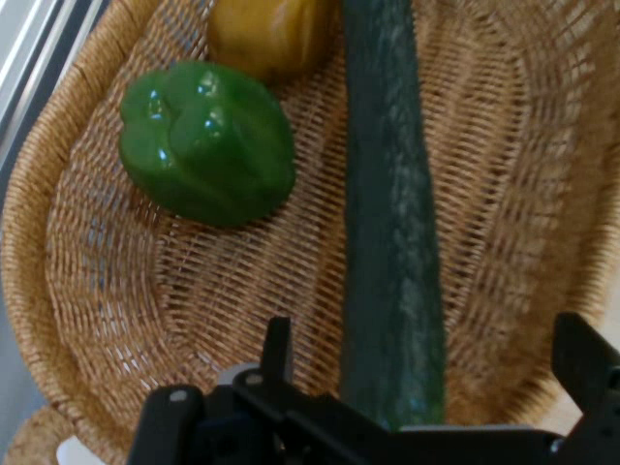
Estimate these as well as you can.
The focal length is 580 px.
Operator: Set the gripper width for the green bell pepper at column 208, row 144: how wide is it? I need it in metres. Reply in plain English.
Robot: To grasp the green bell pepper at column 208, row 144, the gripper must open about 0.088 metres.
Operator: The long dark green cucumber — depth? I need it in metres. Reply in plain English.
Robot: By my estimate, the long dark green cucumber is 0.230 metres from the camera.
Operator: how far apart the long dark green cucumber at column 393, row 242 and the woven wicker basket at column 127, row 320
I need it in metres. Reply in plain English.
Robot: The actual distance between the long dark green cucumber and the woven wicker basket is close to 0.155 metres.
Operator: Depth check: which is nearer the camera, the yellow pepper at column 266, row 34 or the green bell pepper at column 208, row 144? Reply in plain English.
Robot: In this photo, of the yellow pepper at column 266, row 34 and the green bell pepper at column 208, row 144, the one closer to the camera is the green bell pepper.
